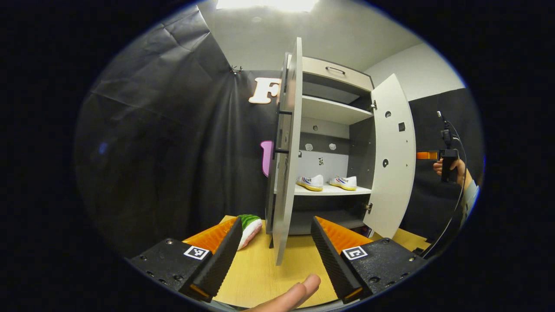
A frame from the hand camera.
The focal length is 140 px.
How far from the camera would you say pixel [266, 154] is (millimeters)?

1002 mm

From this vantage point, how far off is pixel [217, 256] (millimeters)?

63 mm

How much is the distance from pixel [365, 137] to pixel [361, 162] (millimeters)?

172 mm

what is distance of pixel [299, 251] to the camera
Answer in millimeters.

493 mm

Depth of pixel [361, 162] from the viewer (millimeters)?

717 mm

